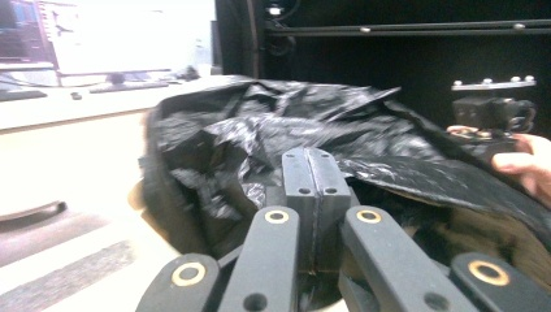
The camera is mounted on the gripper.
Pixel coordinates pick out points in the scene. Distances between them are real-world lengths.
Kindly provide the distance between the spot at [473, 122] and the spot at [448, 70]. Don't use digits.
eight hundred thirty-eight millimetres
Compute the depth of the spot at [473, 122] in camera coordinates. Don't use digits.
two hundred ninety-seven millimetres
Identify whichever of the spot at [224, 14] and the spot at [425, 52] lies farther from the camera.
the spot at [224, 14]
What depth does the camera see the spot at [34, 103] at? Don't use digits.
one thousand two hundred fifty-six millimetres
